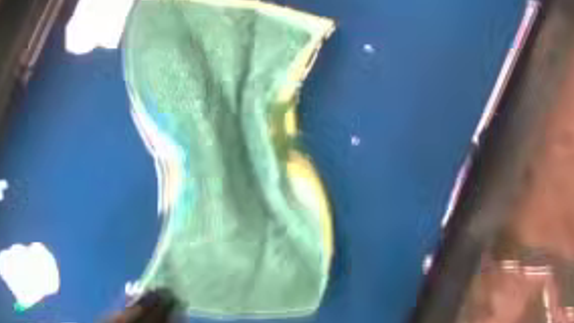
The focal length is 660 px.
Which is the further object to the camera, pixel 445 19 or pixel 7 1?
pixel 445 19

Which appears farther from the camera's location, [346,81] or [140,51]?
[346,81]

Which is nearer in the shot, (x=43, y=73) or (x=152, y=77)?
(x=152, y=77)

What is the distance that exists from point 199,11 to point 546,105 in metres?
0.145

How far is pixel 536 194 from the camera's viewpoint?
0.882 feet

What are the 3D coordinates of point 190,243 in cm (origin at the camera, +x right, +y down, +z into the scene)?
(-3.2, 2.8, 24.2)

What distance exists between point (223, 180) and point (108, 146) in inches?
2.11

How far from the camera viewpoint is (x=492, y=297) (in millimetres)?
276

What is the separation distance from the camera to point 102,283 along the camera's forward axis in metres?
0.272

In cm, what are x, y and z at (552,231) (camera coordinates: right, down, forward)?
(11.4, 3.1, 27.1)

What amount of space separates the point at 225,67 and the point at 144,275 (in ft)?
0.296

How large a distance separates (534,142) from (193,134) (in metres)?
0.138

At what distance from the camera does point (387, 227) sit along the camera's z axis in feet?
0.878

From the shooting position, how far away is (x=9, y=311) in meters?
0.274

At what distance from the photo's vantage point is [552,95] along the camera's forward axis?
0.859 feet

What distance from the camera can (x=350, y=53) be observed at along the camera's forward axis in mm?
257

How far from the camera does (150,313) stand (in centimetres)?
9.6

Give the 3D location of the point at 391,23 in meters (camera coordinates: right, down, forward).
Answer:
(0.041, -0.055, 0.255)

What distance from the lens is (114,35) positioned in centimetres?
25.8

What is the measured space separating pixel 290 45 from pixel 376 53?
0.146 feet
